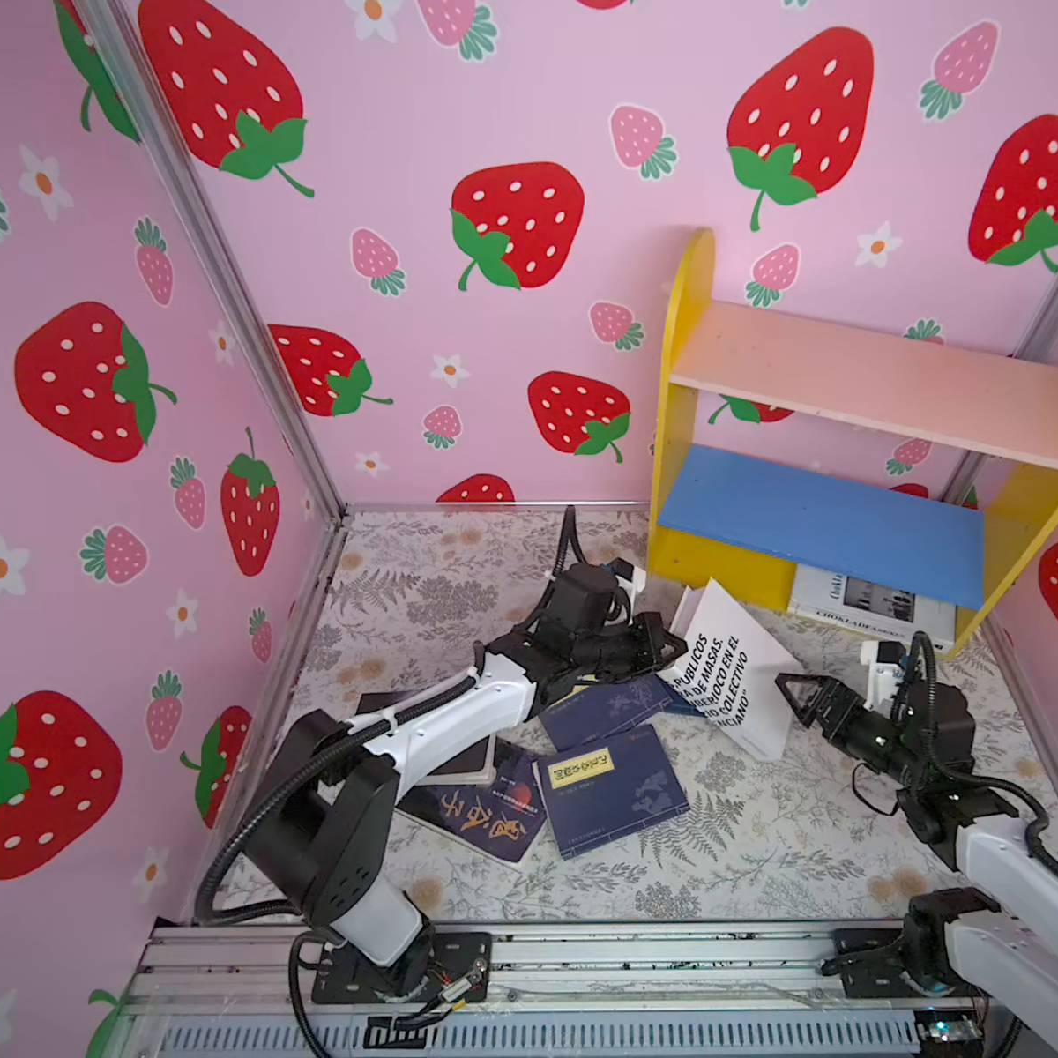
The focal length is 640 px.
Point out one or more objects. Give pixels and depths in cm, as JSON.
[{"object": "yellow pink blue bookshelf", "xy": [735, 520], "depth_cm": 103.8}, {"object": "dark book orange calligraphy", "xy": [509, 815], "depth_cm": 85.7}]
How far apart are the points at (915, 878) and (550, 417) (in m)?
0.885
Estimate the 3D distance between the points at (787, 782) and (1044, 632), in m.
0.456
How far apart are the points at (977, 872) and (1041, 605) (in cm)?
57.7
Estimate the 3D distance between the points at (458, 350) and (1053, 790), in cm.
109.3
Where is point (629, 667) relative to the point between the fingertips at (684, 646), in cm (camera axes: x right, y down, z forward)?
-7.3, 1.5, -8.0
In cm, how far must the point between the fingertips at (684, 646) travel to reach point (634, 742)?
18.6
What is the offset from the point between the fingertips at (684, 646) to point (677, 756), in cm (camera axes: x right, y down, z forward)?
0.1, 16.8, 9.2
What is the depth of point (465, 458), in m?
1.194
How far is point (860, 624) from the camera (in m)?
1.033
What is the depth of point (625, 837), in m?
0.851
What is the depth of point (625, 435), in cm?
115.7
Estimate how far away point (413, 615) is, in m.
1.086
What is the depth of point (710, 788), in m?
0.898
